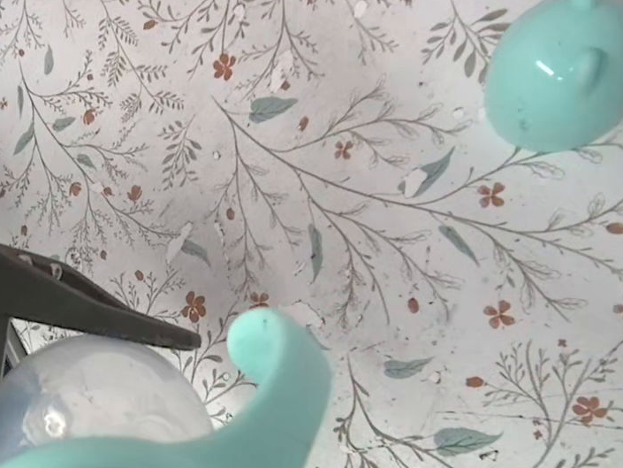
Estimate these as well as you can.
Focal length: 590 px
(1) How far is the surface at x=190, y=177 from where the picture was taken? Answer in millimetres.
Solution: Close to 428 mm.
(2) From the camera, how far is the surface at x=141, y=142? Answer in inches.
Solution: Close to 17.5 in.
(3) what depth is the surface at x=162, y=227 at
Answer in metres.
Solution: Depth: 0.423 m.
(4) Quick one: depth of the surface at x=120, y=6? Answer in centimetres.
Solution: It's roughly 48.5 cm from the lens.
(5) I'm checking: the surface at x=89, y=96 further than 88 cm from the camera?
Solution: no
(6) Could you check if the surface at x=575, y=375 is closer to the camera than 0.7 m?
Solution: yes
